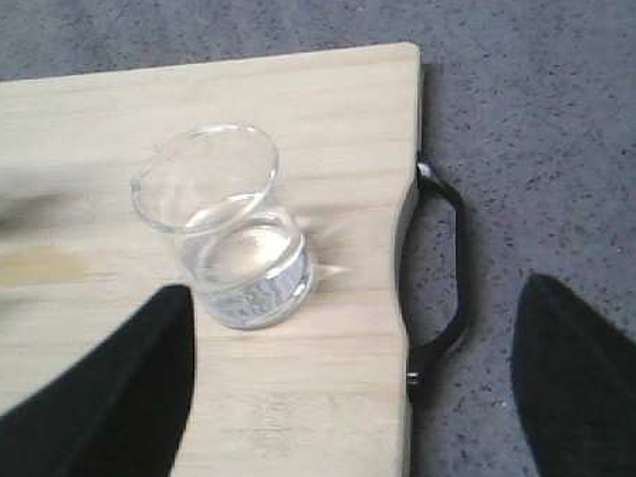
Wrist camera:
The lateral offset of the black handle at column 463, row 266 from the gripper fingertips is 1.6 inches right.
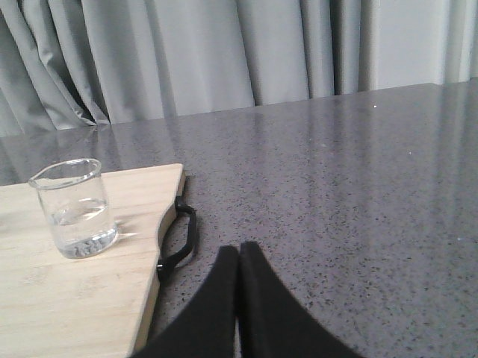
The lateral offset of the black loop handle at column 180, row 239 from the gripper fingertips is 2.0 inches left.
